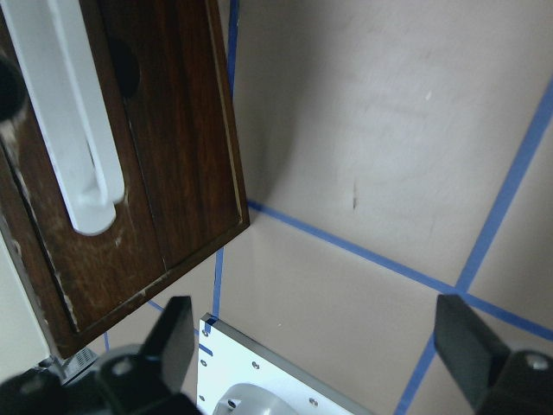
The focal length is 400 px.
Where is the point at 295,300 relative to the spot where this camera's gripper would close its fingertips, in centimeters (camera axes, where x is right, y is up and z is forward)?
(0.1, -6.0, 26.6)

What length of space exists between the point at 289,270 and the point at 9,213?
0.838ft

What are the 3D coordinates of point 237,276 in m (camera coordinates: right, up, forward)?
(-0.052, -0.078, 0.453)

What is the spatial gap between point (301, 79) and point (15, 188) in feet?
0.69

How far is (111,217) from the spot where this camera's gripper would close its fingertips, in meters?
0.17

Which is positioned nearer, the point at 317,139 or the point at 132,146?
the point at 132,146

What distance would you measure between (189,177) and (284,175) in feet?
0.29

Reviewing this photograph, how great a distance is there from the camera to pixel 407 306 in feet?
1.17

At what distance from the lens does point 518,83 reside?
0.821ft

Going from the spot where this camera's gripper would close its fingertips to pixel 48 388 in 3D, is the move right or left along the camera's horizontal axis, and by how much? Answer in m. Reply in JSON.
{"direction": "left", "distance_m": 0.066}

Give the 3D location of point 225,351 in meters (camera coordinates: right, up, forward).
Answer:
(-0.071, -0.178, 0.496)

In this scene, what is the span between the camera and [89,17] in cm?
24.1

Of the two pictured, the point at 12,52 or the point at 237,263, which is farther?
the point at 237,263

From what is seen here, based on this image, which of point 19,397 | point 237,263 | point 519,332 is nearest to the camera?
point 19,397

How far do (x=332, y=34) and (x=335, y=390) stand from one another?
36.3cm

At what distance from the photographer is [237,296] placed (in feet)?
1.53

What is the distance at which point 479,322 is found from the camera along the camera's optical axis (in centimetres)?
12.3

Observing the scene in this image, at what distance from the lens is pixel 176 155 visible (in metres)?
0.31

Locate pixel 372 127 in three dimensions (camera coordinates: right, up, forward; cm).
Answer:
(6.8, 6.0, 31.0)

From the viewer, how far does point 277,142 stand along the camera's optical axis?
0.36m

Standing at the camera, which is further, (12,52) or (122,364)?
(12,52)

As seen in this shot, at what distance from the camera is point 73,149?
0.766 ft

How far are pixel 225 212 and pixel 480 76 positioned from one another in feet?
0.76

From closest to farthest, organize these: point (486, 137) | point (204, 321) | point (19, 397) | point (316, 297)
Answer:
1. point (19, 397)
2. point (486, 137)
3. point (316, 297)
4. point (204, 321)

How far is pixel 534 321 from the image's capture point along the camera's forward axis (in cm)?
30.2

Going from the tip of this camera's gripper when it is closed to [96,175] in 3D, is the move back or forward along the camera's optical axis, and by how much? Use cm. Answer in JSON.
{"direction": "forward", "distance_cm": 6.7}

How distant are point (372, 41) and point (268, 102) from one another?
102mm
